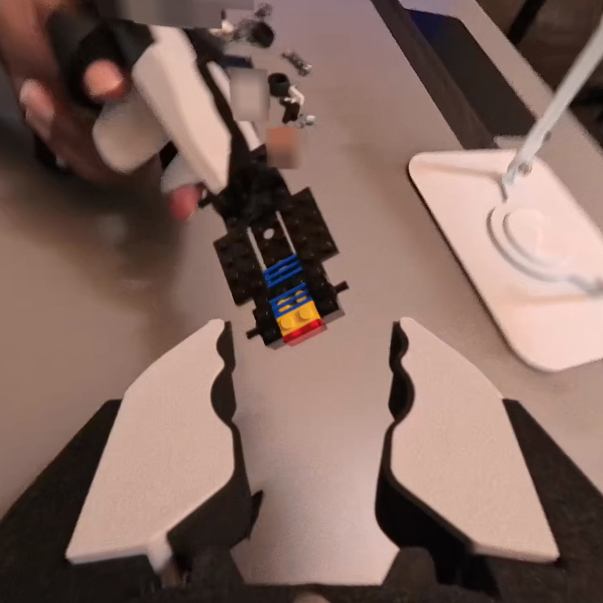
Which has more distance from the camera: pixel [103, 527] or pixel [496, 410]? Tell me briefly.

Pixel [496, 410], it's more distant.

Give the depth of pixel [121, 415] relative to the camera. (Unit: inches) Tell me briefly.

3.3 inches.

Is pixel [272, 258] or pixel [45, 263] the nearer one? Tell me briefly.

Looks like pixel [272, 258].

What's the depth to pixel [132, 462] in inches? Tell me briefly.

Its depth is about 2.9 inches.

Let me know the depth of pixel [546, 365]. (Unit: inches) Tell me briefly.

About 10.4 inches from the camera.

